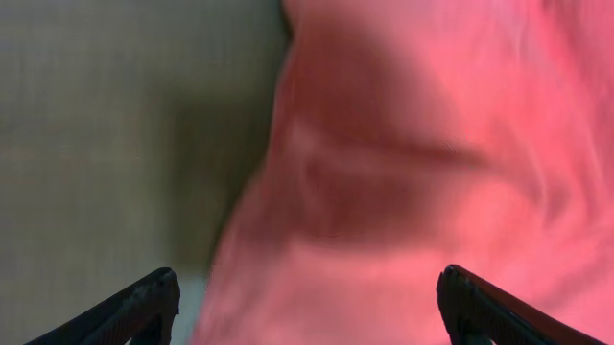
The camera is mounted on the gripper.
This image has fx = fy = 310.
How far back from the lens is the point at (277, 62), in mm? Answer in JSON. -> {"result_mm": 149}
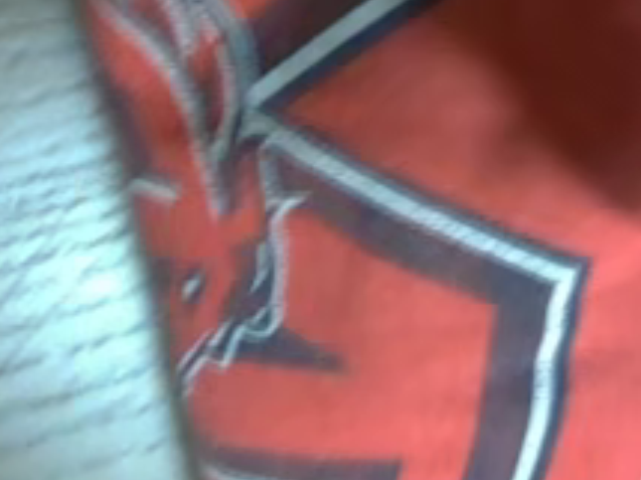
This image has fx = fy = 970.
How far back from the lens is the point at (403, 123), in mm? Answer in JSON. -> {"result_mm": 111}
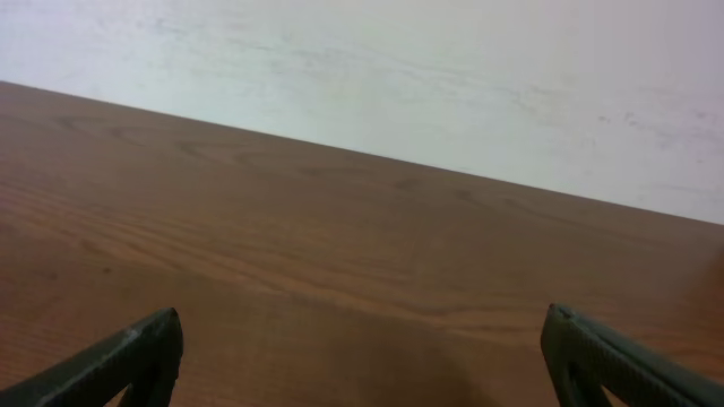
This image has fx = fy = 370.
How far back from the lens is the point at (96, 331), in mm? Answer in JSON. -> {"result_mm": 265}
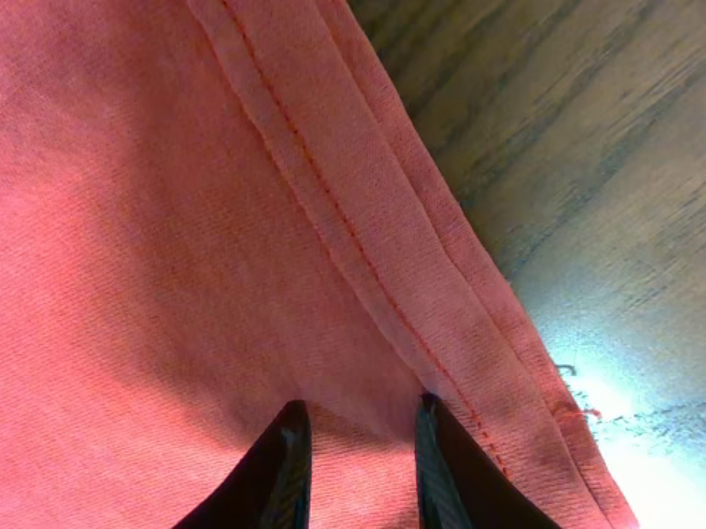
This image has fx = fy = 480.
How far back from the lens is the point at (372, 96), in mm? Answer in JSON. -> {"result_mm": 80}
